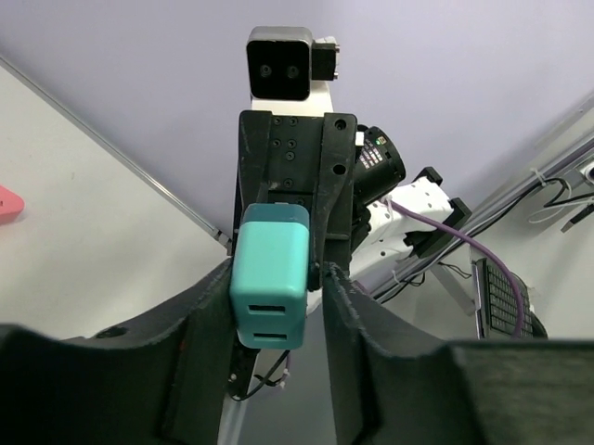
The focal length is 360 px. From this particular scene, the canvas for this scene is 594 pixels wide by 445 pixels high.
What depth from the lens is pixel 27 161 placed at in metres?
0.560

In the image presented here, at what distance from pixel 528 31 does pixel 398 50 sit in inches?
8.77

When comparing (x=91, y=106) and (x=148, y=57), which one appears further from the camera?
(x=91, y=106)

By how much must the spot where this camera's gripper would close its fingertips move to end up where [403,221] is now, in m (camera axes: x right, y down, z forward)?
(0.139, -0.022, 0.301)

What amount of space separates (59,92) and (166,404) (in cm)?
88.6

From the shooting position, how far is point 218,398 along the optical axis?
0.350 feet

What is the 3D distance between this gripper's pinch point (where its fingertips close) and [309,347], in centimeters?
65.3

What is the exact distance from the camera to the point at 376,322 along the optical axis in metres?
0.085

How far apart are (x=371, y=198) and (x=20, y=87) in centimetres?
70.4

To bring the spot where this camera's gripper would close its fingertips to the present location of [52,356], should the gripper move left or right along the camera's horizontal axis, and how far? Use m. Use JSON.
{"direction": "left", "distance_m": 0.021}

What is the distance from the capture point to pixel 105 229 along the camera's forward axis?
1.909 feet

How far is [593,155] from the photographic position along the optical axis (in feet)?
2.143

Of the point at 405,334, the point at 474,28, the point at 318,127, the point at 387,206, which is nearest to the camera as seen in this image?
the point at 405,334

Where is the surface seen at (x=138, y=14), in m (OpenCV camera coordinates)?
(-0.293, -0.393, 0.670)

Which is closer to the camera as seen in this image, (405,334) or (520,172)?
(405,334)

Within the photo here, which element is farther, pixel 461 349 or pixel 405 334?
pixel 405 334

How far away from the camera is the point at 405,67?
67.4 centimetres

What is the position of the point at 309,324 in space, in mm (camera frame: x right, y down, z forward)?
(31, 223, 810)

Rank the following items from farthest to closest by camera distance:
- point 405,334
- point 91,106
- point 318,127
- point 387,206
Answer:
point 91,106
point 387,206
point 318,127
point 405,334

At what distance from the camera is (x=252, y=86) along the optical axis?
0.246m

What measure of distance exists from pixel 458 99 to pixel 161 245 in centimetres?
62.1

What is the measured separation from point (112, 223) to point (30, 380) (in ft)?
2.063

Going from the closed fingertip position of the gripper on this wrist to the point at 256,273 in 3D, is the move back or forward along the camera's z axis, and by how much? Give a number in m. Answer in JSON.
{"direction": "back", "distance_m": 0.025}

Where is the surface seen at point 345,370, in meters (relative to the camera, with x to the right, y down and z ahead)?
(0.010, 0.029, 0.073)

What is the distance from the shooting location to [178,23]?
0.671 meters

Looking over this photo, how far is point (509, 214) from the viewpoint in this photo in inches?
34.24

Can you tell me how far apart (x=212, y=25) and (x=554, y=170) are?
27.48 inches
